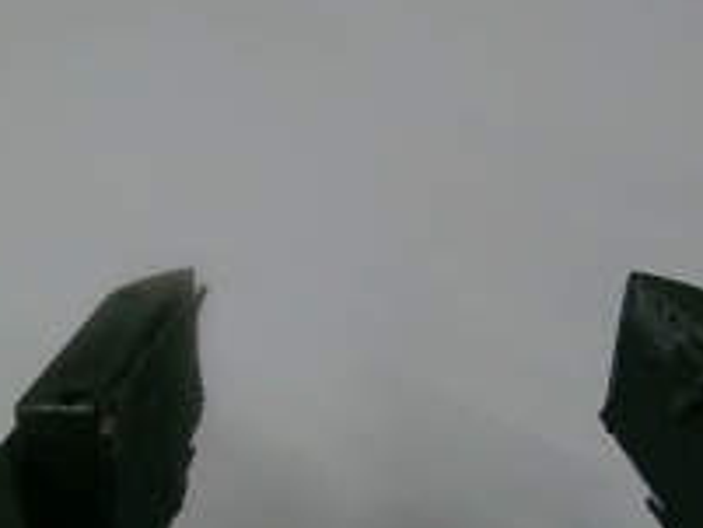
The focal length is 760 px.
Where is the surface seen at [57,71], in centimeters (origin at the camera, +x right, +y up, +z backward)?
(-10.3, 6.7, -26.5)

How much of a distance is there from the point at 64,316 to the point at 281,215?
0.068 metres

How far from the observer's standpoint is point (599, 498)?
0.170 meters

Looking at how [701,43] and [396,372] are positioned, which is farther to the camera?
[701,43]

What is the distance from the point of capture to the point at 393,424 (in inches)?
7.03

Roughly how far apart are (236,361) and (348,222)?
60 millimetres

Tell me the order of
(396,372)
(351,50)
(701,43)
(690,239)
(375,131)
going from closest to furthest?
1. (396,372)
2. (690,239)
3. (375,131)
4. (351,50)
5. (701,43)

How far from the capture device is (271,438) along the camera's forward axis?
0.567ft

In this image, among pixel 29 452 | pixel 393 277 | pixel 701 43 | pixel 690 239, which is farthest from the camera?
pixel 701 43

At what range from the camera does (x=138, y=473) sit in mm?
72

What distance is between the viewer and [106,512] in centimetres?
6.6

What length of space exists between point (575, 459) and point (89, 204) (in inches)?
5.89

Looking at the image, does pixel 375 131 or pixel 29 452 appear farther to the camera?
pixel 375 131

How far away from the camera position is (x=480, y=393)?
187mm

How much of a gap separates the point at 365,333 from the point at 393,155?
0.248 feet

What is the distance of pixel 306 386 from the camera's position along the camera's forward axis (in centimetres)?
18.3

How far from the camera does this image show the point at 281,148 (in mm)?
247

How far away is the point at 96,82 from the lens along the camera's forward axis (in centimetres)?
26.3

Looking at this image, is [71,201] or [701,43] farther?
[701,43]

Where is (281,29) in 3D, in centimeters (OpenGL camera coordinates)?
(-2.7, 9.1, -29.8)

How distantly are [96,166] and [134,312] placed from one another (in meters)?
0.163

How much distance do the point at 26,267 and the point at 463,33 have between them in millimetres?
194

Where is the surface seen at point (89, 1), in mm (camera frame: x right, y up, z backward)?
(-103, 103, -299)
